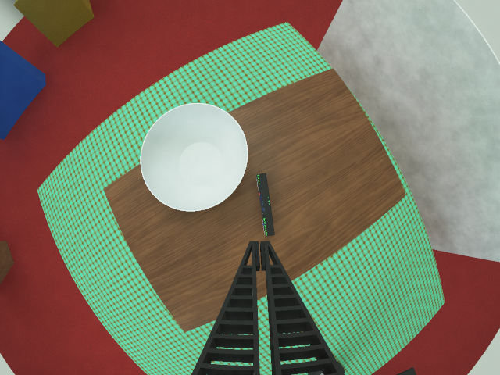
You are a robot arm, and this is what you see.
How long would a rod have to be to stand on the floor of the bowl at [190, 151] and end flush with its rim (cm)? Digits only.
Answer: 7.3
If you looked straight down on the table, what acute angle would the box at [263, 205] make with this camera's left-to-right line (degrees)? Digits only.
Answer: 82
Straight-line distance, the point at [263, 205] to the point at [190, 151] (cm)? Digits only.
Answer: 15.6
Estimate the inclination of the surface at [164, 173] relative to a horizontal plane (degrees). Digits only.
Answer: 50
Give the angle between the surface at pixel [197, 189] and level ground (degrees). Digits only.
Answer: 36
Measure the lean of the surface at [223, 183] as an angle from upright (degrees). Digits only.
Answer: 45
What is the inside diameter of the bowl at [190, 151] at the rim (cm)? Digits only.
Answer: 15.5
